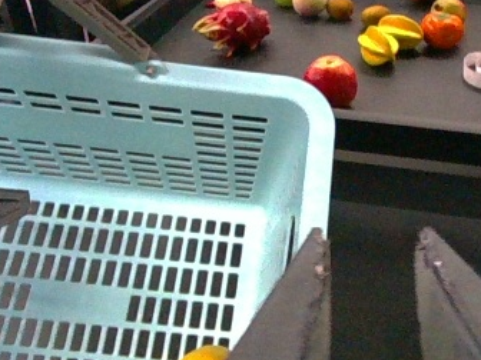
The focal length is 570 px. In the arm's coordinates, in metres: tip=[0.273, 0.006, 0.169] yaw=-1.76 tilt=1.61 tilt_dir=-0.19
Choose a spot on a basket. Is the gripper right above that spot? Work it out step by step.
Basket: at (176, 179)
Spot straight below the gripper: below the image
Offset right in the image ≈ -0.131 m
Offset up in the image ≈ 0.322 m
Image right, in the arm's axes = (cos(yaw), sin(yaw)) = (cos(-1.76), sin(-1.76)) = (-0.188, -0.982)
Image up, in the arm's axes = (-sin(yaw), cos(yaw)) = (0.982, -0.188)
Move = offset right × image right + offset up × image up = -0.131 × (-0.188, -0.982) + 0.322 × (0.982, -0.188) = (0.341, 0.068) m
Goal = tip + move = (0.273, 0.006) + (0.341, 0.068) = (0.614, 0.074) m
Distance to move = √(0.341² + 0.068²) = 0.348 m
Lined up (within 0.02 m)? 0.348 ≥ 0.02, so no
